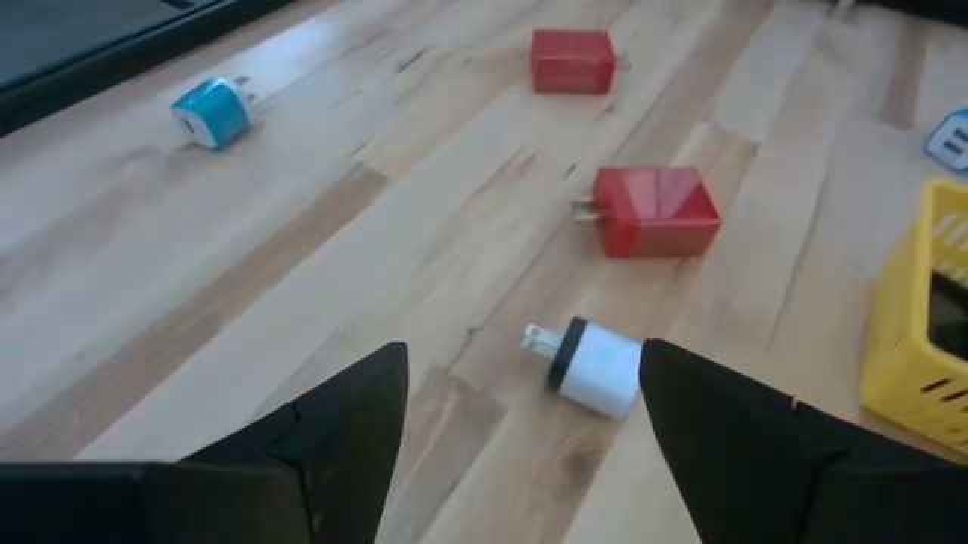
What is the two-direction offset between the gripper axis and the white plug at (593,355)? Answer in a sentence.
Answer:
Shift 0.033 meters to the right and 0.043 meters down.
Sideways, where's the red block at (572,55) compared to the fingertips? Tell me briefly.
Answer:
Around 0.050 meters to the right.
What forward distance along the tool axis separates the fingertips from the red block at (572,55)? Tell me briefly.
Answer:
0.285 meters ahead.
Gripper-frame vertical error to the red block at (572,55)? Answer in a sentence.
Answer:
You need 0.086 meters up.
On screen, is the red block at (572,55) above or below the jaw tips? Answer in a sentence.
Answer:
The red block at (572,55) appears above the jaw tips in the camera image.
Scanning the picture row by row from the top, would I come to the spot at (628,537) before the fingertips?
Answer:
No.
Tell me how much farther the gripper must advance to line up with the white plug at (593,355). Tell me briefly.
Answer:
About 0.081 meters along the axis.
